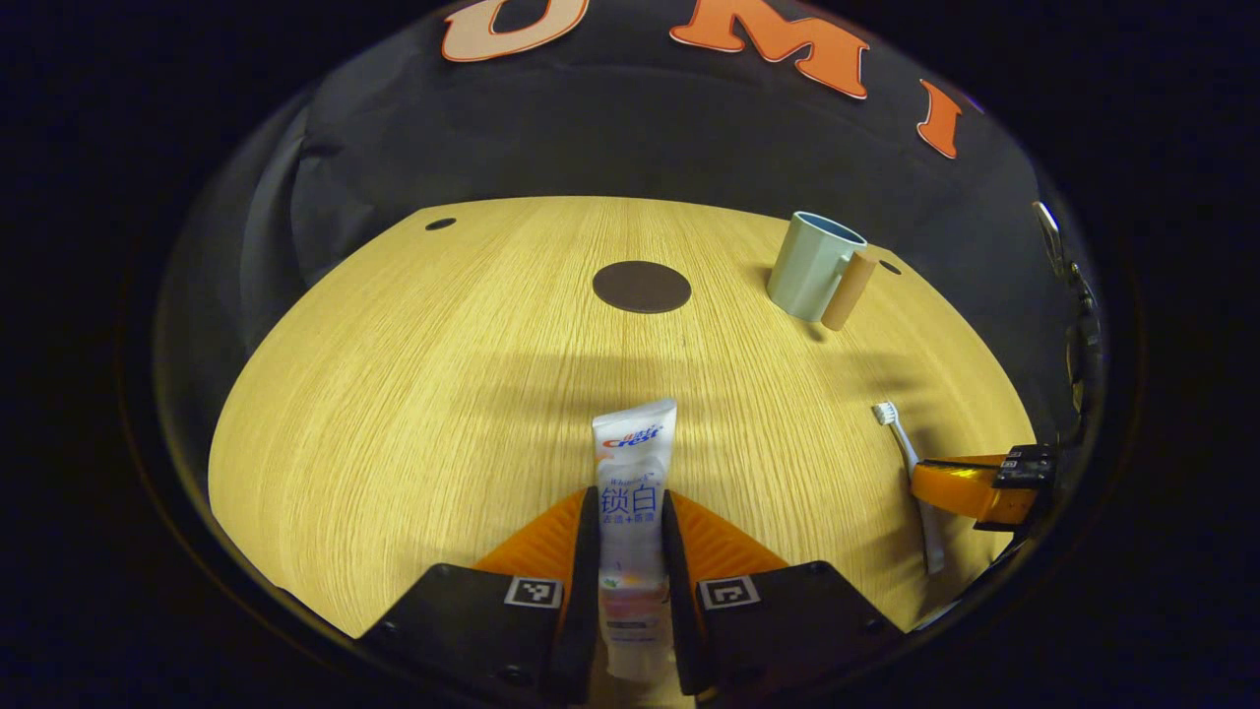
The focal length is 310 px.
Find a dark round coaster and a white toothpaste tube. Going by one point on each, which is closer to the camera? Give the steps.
Dark round coaster: at (641, 287), depth ≈ 29.5 cm
White toothpaste tube: at (632, 451), depth ≈ 12.6 cm
Comparison: 12.6 < 29.5
Answer: white toothpaste tube
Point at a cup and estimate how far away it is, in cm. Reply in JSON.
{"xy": [820, 242], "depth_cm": 21.0}
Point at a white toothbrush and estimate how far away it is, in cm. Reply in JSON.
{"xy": [886, 412], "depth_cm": 19.3}
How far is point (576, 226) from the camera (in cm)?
40.3
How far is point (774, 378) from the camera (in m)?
0.22
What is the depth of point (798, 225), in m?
0.22
